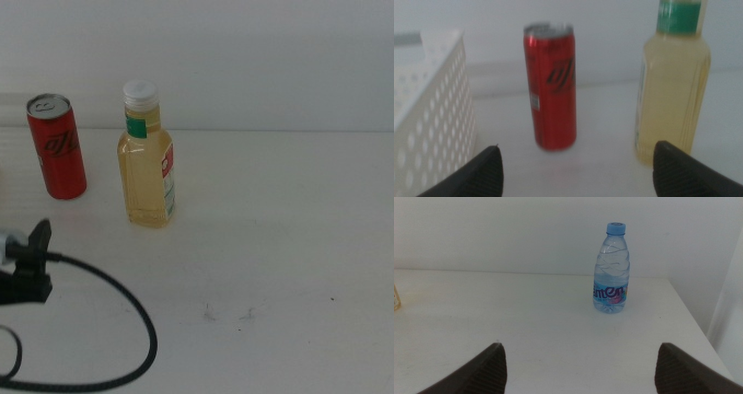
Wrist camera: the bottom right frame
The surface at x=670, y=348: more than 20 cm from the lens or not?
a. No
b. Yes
a.
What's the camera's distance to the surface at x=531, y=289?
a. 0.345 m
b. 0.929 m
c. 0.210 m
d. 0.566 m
d.
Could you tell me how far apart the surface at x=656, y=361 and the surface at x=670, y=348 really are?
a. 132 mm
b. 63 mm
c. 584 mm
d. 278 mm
d.
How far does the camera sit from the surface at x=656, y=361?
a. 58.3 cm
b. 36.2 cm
b.
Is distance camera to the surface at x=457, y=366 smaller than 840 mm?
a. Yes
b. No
a.
